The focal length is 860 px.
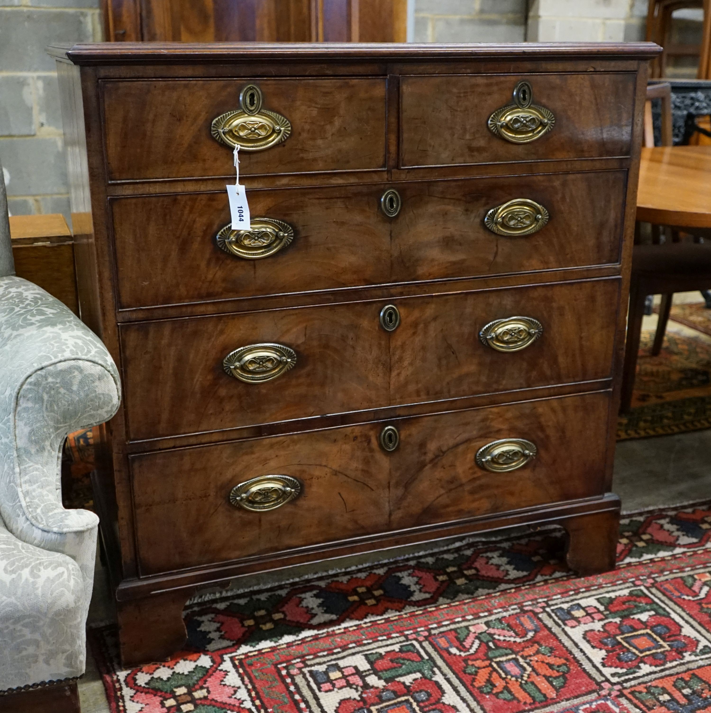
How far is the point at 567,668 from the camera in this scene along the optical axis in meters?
1.56

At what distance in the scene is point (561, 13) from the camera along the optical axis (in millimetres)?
3633

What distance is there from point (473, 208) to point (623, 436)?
124cm

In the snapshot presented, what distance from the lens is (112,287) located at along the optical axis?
4.51 feet

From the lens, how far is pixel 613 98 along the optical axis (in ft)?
5.07

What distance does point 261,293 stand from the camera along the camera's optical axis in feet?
4.81

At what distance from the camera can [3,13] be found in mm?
2570

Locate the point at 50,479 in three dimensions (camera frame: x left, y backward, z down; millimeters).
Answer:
(417, -1177, 168)

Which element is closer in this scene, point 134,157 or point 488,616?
point 134,157

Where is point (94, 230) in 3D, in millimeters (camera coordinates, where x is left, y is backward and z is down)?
(405, -1340, -196)

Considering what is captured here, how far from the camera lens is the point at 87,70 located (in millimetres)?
1264

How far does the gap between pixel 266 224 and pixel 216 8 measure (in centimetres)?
131

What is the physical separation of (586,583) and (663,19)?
126 inches

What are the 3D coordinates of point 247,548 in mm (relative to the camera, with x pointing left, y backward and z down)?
(201, -1604, 357)

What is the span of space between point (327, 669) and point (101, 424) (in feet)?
2.04

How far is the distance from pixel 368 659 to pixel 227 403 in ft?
1.78

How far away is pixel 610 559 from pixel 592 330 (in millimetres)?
524

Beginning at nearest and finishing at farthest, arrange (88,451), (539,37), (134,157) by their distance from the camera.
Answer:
(134,157), (88,451), (539,37)

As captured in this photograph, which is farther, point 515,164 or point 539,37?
point 539,37

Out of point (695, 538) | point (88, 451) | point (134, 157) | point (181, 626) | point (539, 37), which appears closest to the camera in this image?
point (134, 157)

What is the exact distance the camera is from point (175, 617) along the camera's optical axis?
1587mm

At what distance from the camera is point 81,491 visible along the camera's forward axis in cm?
217

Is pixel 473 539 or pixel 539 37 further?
pixel 539 37
